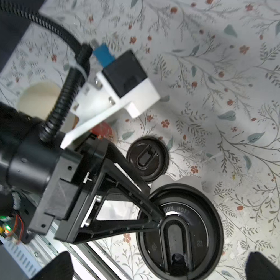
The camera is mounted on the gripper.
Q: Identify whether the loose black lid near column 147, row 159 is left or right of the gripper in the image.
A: left
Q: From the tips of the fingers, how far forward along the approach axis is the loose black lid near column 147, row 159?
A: 260 millimetres
